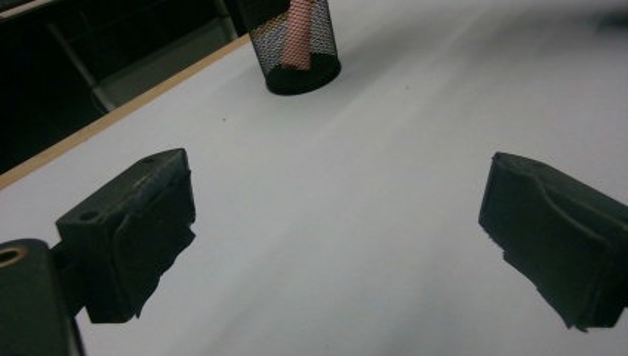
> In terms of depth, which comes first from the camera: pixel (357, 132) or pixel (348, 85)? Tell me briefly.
Pixel (357, 132) is nearer.
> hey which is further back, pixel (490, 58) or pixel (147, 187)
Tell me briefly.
Pixel (490, 58) is the more distant one.
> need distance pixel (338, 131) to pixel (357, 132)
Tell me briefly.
Around 16 millimetres, point to point.
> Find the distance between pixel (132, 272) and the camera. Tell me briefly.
Roughly 70 millimetres.
